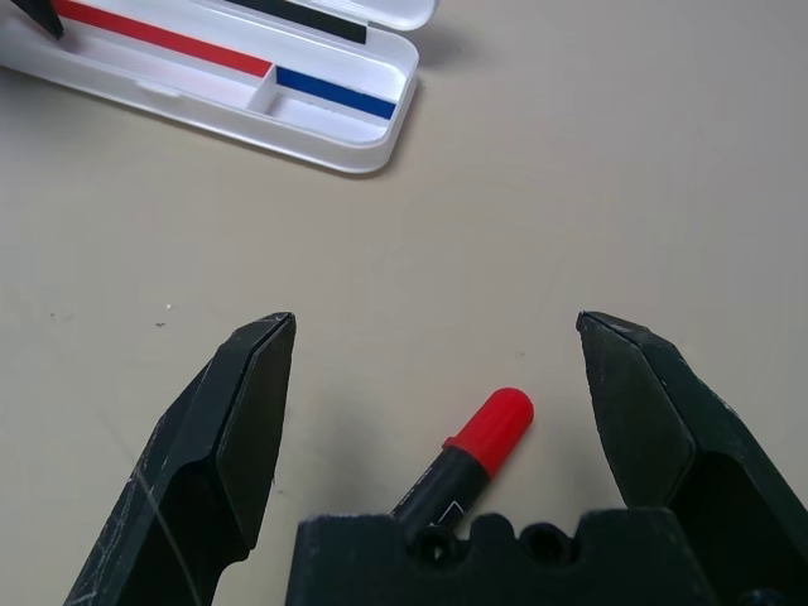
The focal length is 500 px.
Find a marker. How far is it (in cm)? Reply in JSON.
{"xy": [445, 493], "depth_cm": 14.6}
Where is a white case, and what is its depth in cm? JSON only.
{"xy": [250, 107], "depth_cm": 22.0}
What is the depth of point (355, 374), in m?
0.17
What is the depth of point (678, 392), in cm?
8.4
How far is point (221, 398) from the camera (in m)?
0.08
